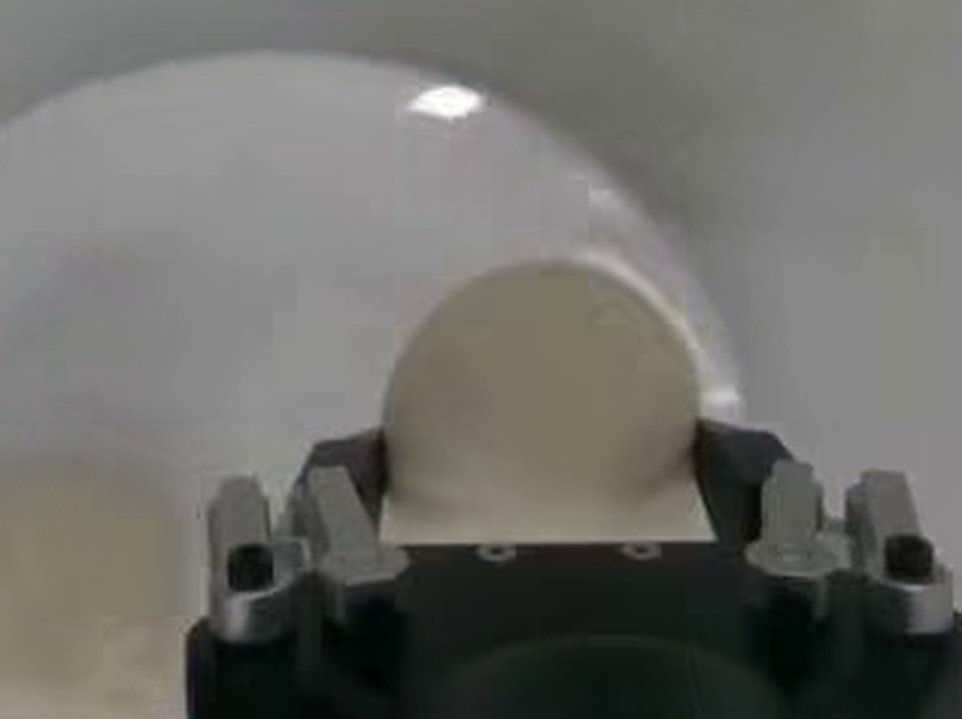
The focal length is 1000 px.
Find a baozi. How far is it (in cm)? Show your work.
Pixel: (538, 392)
Endpoints: (386, 404), (698, 398)
Apparent size = sqrt((698 - 386)^2 + (404 - 398)^2) = 312 px
Physical size ≈ 7.0 cm
Depth = focal length * physical size / apparent size = 1000 * 7.0 / 312 = 22.4 cm
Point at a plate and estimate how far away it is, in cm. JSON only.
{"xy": [71, 317], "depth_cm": 29.5}
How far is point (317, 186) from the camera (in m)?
0.313
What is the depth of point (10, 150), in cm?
27.7
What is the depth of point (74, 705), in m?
0.298
